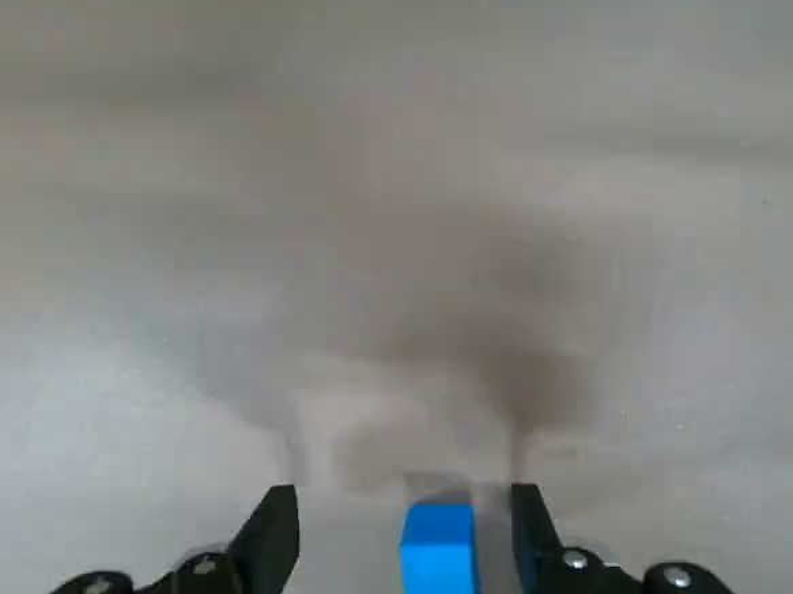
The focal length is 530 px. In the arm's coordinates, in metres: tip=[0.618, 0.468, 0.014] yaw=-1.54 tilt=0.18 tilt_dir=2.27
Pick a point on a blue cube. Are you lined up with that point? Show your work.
Blue cube: pixel (440, 549)
Going straight down, the gripper lands at: (408, 499)
Gap right in the picture ≈ 0.011 m
Gap up in the picture ≈ -0.003 m
Picture right, in the arm's axes = (cos(yaw), sin(yaw)) = (cos(-1.54), sin(-1.54)) = (0.031, -1.000)
Picture up, in the arm's axes = (-sin(yaw), cos(yaw)) = (1.000, 0.031)
Move = gap right × picture right + gap up × picture up = 0.011 × (0.031, -1.000) + (-0.003) × (1.000, 0.031) = (-0.003, -0.011) m
New position = tip + move = (0.618, 0.468) + (-0.003, -0.011) = (0.615, 0.457) m
Length of the move = √((-0.003)² + (-0.011)²) = 0.011 m
Lined up (within 0.02 m)? 0.011 < 0.02, so yes
